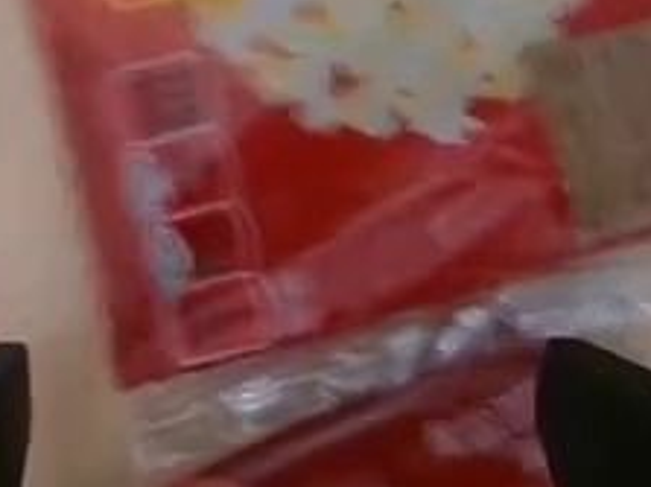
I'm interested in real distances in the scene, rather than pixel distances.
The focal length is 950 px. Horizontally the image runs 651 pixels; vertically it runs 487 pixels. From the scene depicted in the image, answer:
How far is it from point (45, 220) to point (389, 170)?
49mm

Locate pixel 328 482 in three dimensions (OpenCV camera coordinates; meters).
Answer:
(0.000, 0.031, 0.124)

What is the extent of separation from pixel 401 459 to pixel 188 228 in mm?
41

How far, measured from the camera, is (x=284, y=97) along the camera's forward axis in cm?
12.5

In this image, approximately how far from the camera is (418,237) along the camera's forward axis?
0.126 m

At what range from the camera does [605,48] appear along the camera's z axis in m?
0.130

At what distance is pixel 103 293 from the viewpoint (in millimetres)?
123

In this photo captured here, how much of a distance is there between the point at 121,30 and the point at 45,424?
0.182 feet

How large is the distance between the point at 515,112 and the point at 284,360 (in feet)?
0.146

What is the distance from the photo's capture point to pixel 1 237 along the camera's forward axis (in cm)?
13.0

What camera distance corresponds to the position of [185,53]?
124mm

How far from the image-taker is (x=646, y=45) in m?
0.130

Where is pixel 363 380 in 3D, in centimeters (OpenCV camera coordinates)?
(0.4, 1.8, 12.5)

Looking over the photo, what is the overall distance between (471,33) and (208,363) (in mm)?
56

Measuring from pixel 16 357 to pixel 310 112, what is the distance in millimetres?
51

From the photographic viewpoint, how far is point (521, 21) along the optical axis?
0.423 feet

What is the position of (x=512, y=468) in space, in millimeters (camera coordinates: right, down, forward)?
(24, 29, 127)

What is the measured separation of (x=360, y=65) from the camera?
127mm
